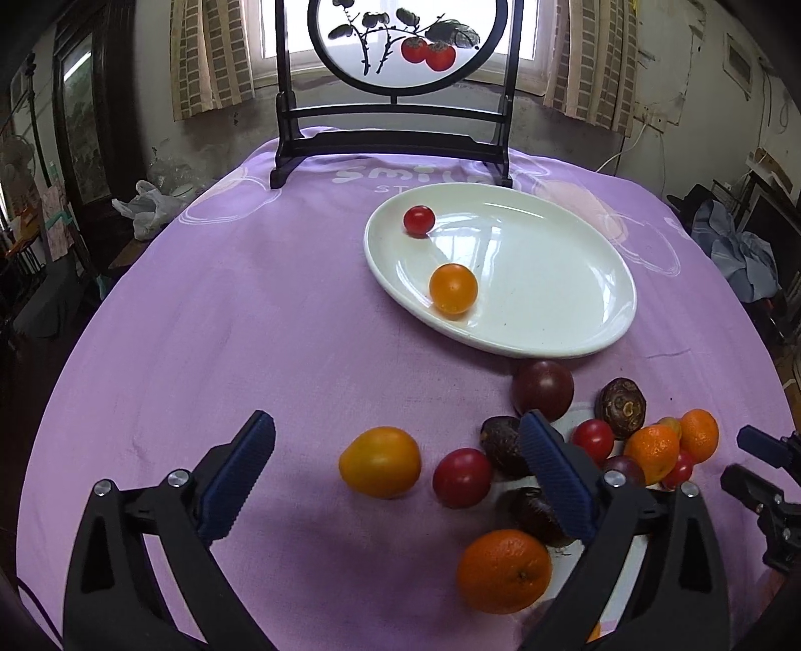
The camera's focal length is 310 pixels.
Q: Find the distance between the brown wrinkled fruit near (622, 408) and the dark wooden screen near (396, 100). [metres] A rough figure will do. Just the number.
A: 0.47
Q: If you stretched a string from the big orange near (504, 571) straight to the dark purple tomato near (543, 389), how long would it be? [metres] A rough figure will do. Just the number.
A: 0.10
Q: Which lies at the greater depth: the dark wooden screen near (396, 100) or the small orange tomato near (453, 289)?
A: dark wooden screen
